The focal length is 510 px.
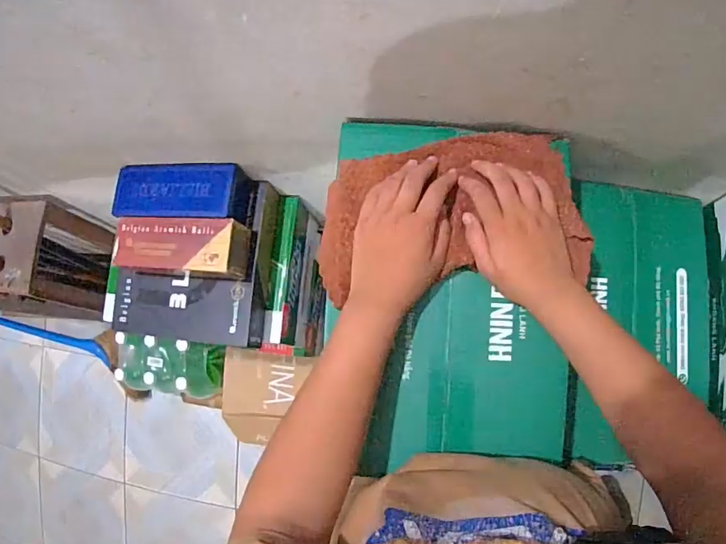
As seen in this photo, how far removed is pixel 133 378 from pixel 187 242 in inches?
25.01

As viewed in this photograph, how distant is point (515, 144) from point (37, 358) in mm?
1749

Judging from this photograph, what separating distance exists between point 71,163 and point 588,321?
31.91 inches

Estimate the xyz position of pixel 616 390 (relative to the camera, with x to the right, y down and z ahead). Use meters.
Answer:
(0.205, 0.096, 0.366)

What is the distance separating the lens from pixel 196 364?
114.6 cm

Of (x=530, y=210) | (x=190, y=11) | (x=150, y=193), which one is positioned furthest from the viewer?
(x=150, y=193)

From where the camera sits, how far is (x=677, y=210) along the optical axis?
609mm

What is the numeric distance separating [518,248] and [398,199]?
4.80 inches

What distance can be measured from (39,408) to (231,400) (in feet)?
3.202

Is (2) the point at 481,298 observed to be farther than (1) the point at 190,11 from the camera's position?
Yes

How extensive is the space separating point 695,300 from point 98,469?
167.7 cm

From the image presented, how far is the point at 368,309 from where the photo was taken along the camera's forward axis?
0.456 meters

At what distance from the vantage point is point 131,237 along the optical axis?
0.687 m

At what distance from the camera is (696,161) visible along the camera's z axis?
0.500 meters

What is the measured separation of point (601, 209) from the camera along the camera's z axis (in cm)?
61.4

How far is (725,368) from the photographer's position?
1.741 ft

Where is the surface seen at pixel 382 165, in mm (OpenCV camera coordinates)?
(19, -109, 510)

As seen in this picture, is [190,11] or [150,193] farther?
[150,193]

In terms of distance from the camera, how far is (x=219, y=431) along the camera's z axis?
147.6 centimetres

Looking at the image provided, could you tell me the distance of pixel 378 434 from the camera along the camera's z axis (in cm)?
48.7

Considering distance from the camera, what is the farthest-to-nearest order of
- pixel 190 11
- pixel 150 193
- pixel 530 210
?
pixel 150 193, pixel 530 210, pixel 190 11

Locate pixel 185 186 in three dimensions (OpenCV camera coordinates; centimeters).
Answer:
(-26.4, -12.7, 71.0)
